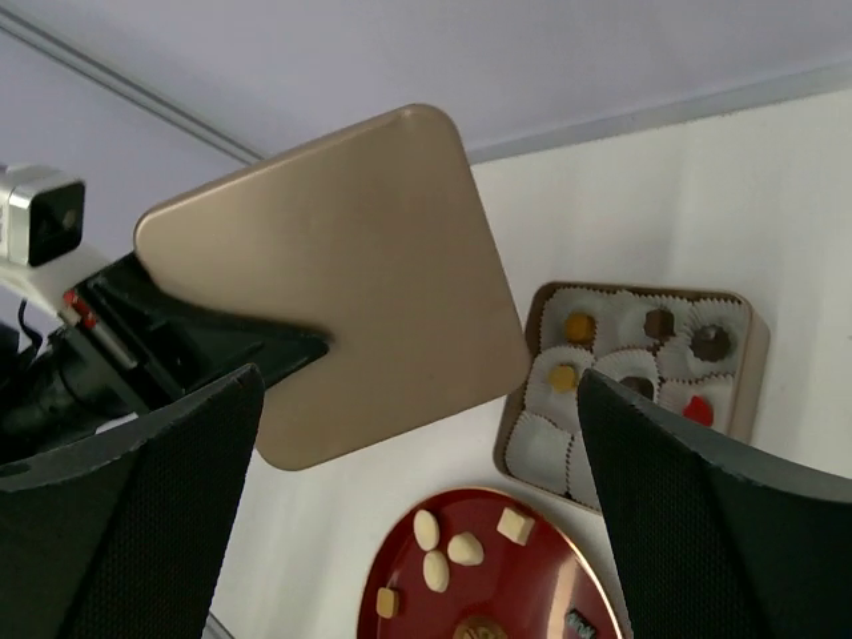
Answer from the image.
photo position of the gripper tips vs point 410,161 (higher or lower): lower
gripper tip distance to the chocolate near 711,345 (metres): 0.337
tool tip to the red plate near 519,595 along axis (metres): 0.026
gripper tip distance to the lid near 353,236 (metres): 0.145
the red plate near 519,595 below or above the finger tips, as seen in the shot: below
